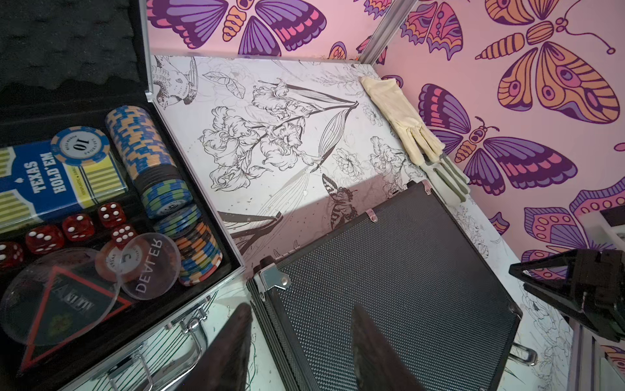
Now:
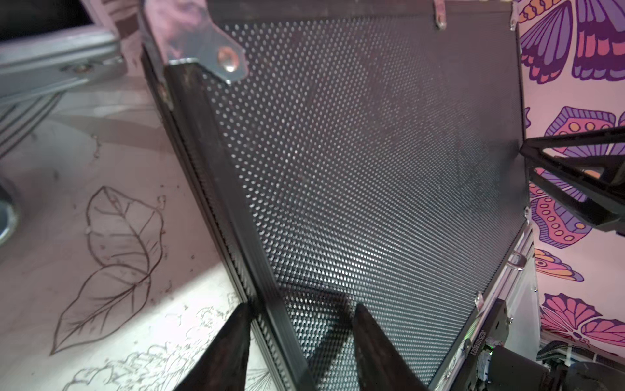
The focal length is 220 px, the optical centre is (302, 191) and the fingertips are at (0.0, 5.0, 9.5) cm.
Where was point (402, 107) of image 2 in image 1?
[371, 269]
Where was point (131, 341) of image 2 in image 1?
out of view
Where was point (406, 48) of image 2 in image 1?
[359, 241]
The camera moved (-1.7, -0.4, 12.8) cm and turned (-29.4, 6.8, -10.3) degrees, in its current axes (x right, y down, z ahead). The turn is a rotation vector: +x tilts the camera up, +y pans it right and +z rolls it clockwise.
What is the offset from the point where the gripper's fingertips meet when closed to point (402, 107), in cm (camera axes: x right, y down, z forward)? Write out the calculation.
Match in image 1: (371, 269)
Lens distortion: small
Without the rotation = (371, 269) rotated by (29.4, -6.8, 10.3) degrees = (336, 161)
Disparity in x = 336 − 402 = -66 px
Pixels from centre = 336 − 302 = 34 px
Depth = (focal length × move right − pixels from centre × move ahead) ÷ disparity = (220 × (-1.7) − 34 × 12.8) ÷ (-66) = (-374 − 435.2) ÷ (-66) = -809.2 ÷ (-66) = 12.3 cm
Right of the camera ≈ 5.6 cm
Down from the camera ≈ -4.4 cm
From the fingertips = (right, down, depth) − fingertips = (5.6, -4.4, 12.3) − (0.0, 5.0, 9.5) = (5.6, -9.4, 2.8) cm
Between the fingers? no
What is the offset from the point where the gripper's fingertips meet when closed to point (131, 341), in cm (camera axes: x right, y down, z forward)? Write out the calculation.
Match in image 1: out of view, so can't triangulate
Estimated depth ≈ 10.2 cm
Right of the camera ≈ -8.0 cm
Down from the camera ≈ 6.6 cm
From the fingertips = (right, down, depth) − fingertips = (-8.0, 6.6, 10.2) − (0.0, 5.0, 9.5) = (-8.0, 1.6, 0.7) cm
Between the fingers? no
